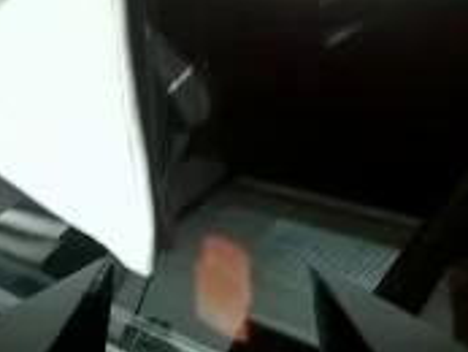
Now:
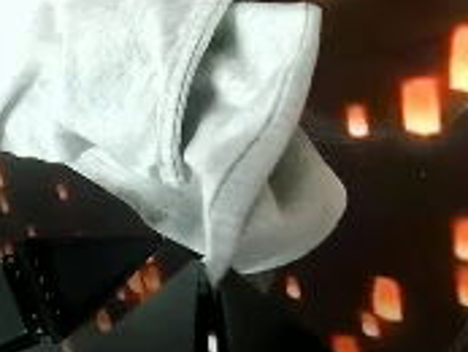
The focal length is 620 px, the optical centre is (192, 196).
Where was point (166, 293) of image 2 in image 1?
on the gripper
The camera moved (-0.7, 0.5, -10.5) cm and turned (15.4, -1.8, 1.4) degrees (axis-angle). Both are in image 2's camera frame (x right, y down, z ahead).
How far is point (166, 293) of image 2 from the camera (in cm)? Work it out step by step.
Match in image 1: it moves with the camera, so can't triangulate
Estimated depth ≈ 13.9 cm
